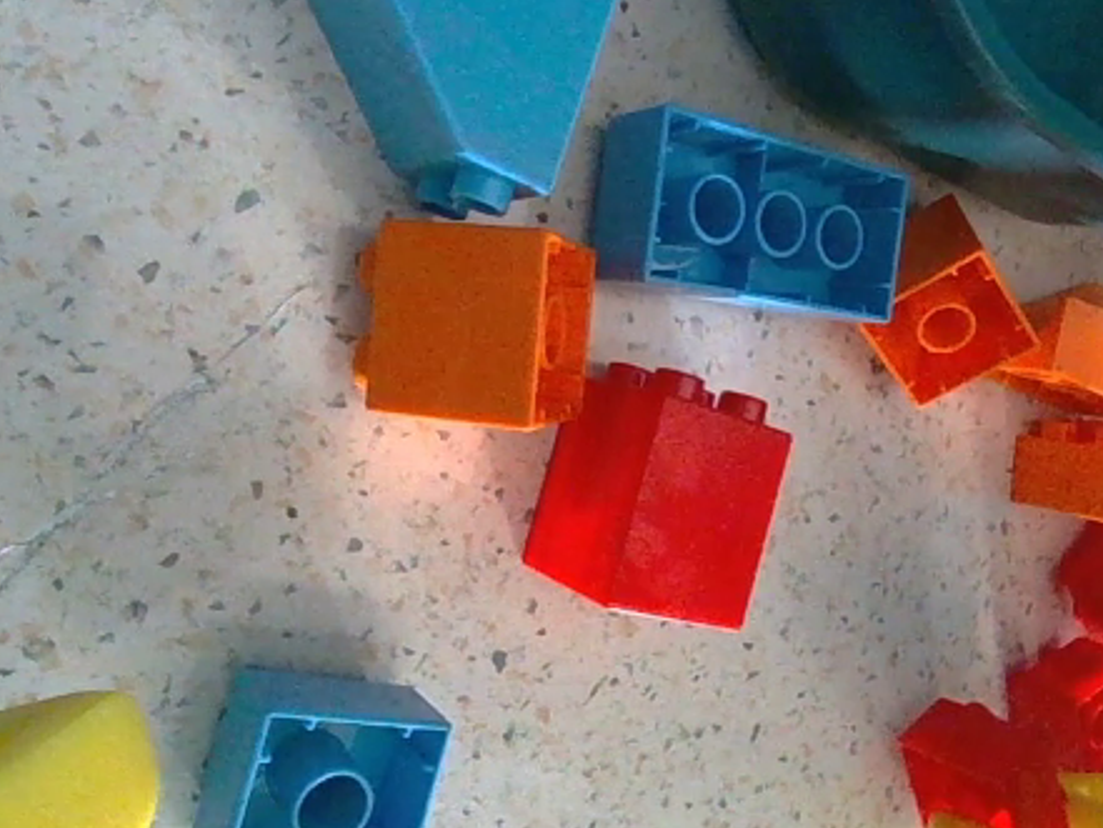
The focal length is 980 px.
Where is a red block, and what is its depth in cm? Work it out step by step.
Location: (661, 481)
Opposite edges: (628, 609), (690, 375)
Size in pixels = sqrt((690 - 628)**2 + (609 - 375)**2) = 242 px
True size ~ 4.2 cm
Depth = focal length * true size / size in pixels = 980 * 4.2 / 242 = 17.0 cm
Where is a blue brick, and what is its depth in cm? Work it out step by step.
Location: (724, 211)
Opposite edges: (733, 302), (765, 135)
Size in pixels = sqrt((765 - 733)**2 + (302 - 135)**2) = 170 px
True size ~ 3.2 cm
Depth = focal length * true size / size in pixels = 980 * 3.2 / 170 = 18.4 cm
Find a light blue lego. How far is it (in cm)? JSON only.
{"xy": [461, 11], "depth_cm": 14.1}
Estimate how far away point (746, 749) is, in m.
0.228
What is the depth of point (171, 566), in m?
0.156
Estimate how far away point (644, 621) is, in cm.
20.8
